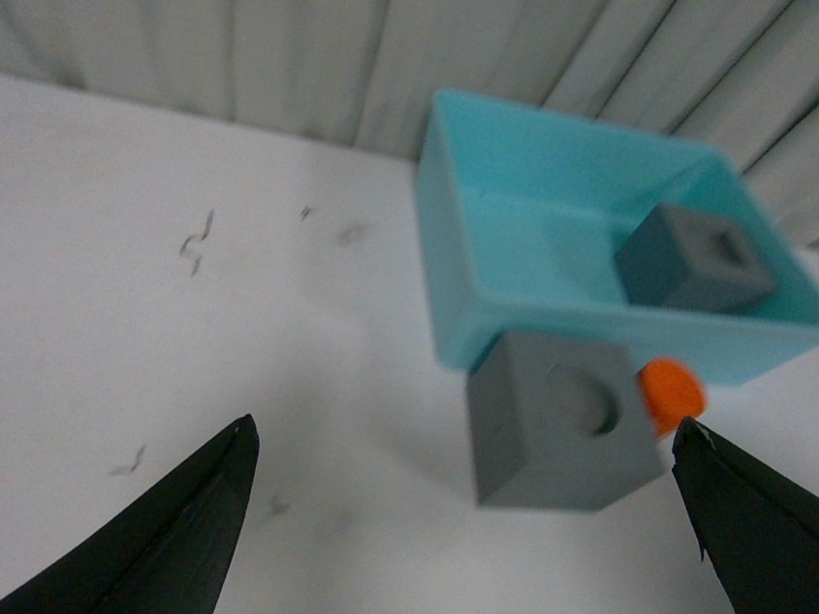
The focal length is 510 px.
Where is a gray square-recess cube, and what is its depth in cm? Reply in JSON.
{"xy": [564, 440], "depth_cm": 29.1}
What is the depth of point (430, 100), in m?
0.479
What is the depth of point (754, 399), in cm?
46.2
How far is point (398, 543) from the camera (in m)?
0.309
